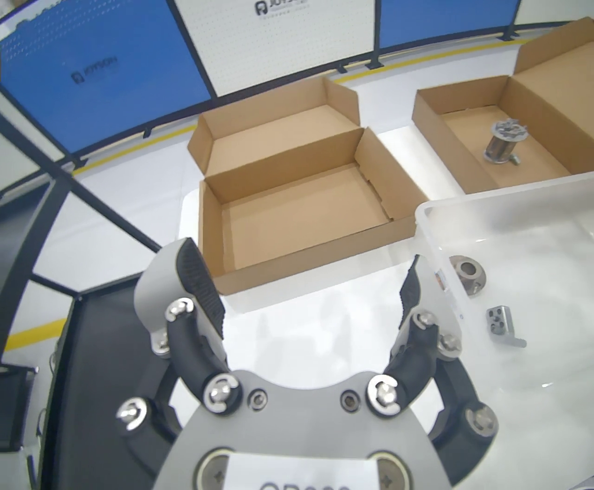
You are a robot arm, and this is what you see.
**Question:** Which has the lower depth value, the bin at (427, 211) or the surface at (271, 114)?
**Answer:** the bin at (427, 211)

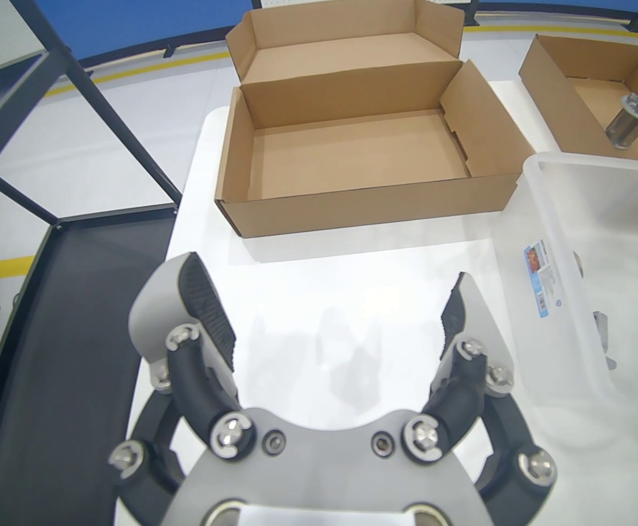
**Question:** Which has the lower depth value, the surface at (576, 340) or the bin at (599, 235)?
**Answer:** the surface at (576, 340)

